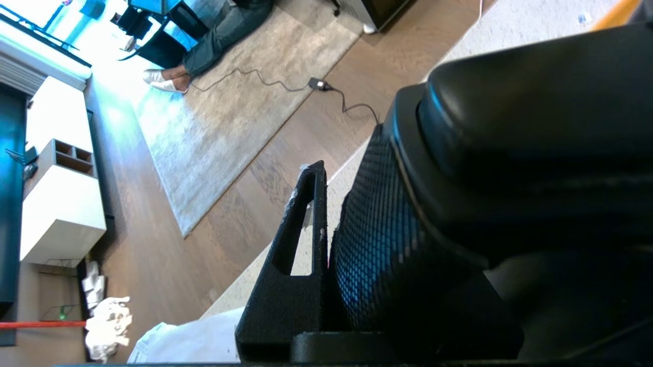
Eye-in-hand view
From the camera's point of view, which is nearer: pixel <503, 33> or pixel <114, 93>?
pixel <503, 33>
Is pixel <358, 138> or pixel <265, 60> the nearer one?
pixel <358, 138>
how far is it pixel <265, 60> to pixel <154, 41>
1.00 m
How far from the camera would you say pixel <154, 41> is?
2.45 m
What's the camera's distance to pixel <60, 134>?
2.71 m
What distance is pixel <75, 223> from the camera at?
2.12 m
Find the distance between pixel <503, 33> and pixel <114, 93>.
3.90 m
